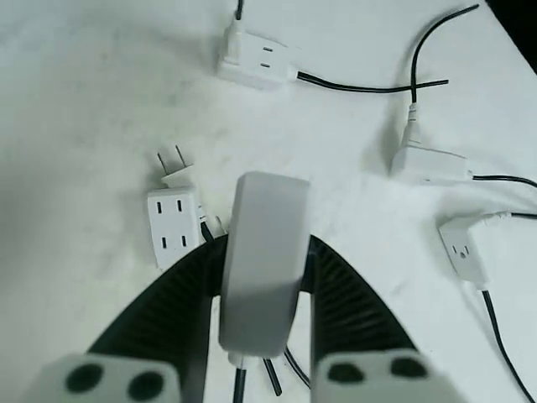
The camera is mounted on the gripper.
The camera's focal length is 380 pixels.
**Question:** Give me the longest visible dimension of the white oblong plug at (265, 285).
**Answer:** Around 2.2 in

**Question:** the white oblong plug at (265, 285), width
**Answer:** Around 0.9 in

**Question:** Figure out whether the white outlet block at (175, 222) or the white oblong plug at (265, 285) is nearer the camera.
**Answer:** The white oblong plug

